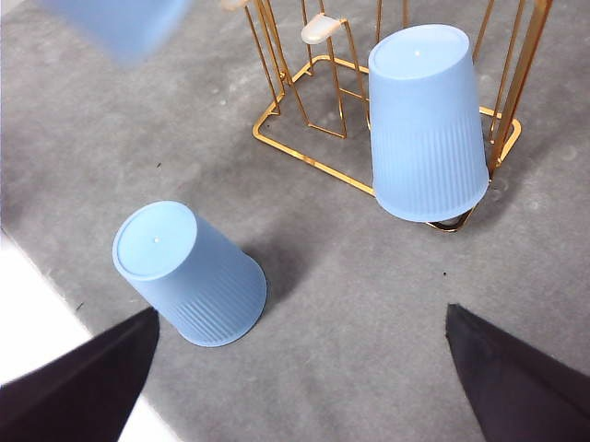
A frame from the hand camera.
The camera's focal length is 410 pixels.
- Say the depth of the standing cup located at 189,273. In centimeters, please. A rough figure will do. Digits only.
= 26
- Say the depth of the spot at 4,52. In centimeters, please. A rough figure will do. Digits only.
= 62
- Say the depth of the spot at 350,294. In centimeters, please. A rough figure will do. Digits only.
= 33
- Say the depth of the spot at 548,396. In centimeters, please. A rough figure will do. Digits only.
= 8
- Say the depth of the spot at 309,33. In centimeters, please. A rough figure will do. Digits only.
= 27
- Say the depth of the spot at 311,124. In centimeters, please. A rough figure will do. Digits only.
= 42
